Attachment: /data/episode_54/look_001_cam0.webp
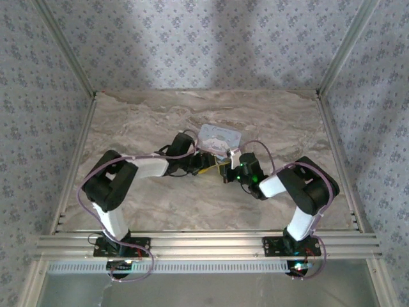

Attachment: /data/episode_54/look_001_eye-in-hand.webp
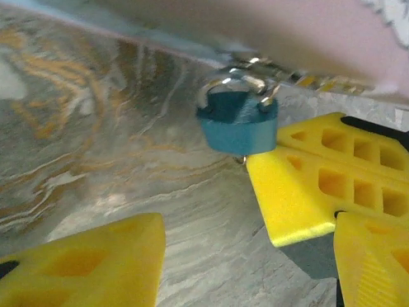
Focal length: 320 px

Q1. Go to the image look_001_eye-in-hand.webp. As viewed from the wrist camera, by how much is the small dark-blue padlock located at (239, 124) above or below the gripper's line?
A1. 2.4 cm up

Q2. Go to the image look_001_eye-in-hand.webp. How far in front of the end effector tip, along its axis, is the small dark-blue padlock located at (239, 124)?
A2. 2.1 cm

